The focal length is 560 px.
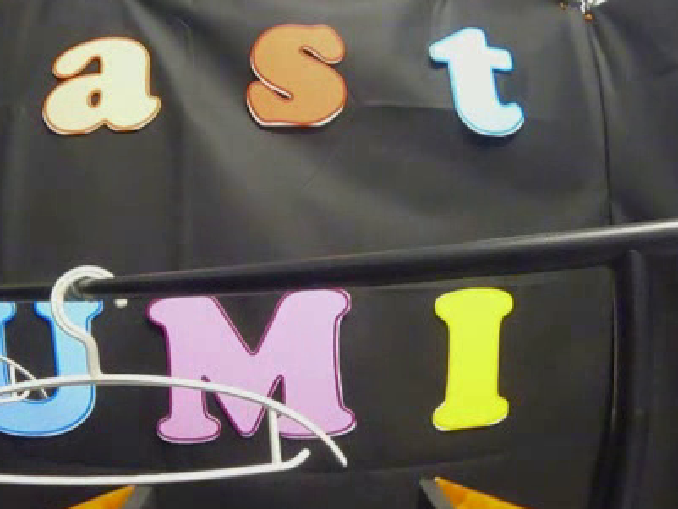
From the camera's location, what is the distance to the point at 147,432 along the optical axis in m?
0.853

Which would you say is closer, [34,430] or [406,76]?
[34,430]

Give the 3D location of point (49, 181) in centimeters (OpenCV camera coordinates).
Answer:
(-52.3, -15.0, 87.9)

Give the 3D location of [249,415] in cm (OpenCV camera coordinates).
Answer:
(-15.0, 31.6, 89.0)

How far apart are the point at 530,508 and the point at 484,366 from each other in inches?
14.85

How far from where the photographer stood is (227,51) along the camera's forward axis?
0.983 metres

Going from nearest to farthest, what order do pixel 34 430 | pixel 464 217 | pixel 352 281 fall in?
pixel 352 281 → pixel 34 430 → pixel 464 217

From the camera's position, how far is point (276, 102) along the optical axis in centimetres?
98.2

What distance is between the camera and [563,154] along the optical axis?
1.084 metres

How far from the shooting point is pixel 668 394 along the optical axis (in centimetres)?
93.4

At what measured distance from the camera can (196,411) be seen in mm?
869

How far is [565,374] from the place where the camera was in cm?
100.2

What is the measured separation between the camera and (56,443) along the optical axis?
820 millimetres

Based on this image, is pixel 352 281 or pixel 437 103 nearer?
pixel 352 281

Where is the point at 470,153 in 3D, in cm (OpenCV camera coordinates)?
(26.5, -22.6, 103.9)

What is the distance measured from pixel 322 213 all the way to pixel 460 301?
0.314m

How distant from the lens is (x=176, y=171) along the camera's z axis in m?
0.931

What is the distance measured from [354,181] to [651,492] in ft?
3.199

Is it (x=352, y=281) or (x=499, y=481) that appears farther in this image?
(x=499, y=481)

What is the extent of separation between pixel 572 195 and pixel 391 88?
456 millimetres

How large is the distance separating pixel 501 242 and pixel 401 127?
0.807 m

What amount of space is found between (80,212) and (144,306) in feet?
0.748

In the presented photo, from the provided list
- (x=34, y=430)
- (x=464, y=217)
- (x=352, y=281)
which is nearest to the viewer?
(x=352, y=281)
